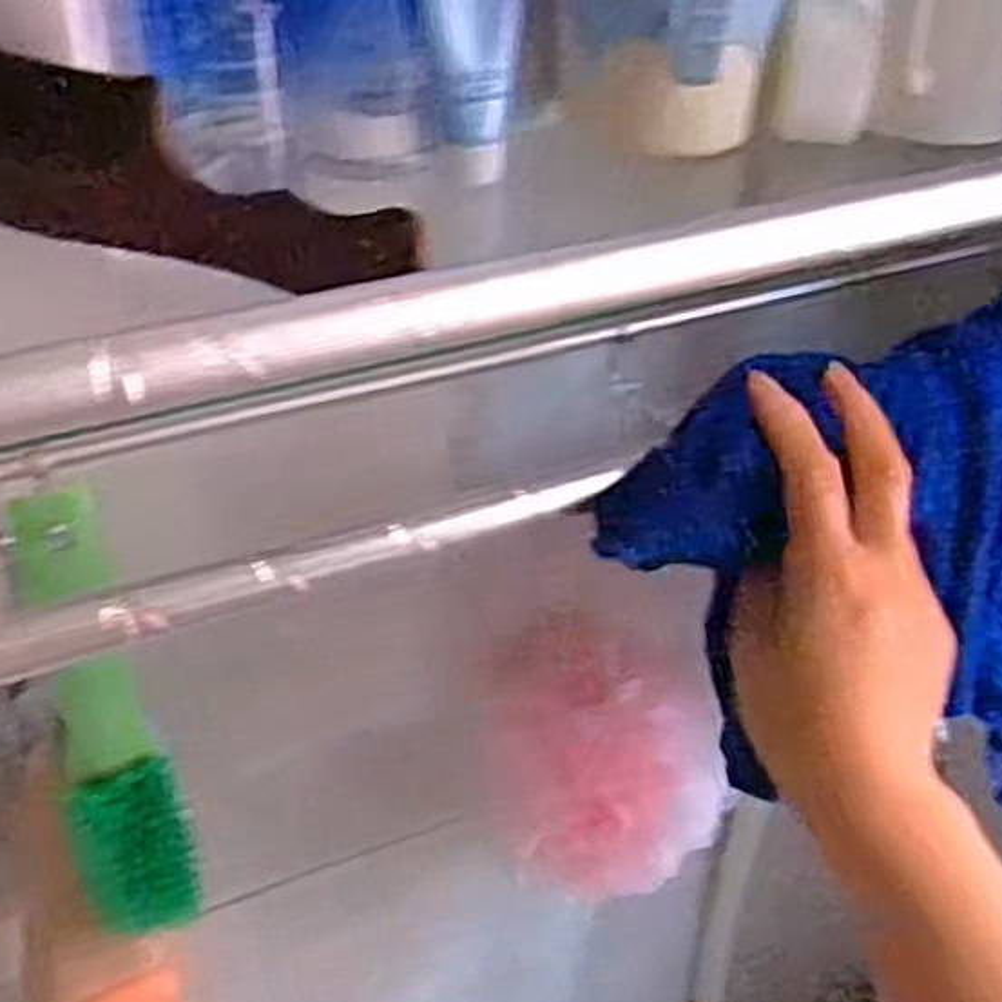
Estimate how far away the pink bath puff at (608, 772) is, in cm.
59.7
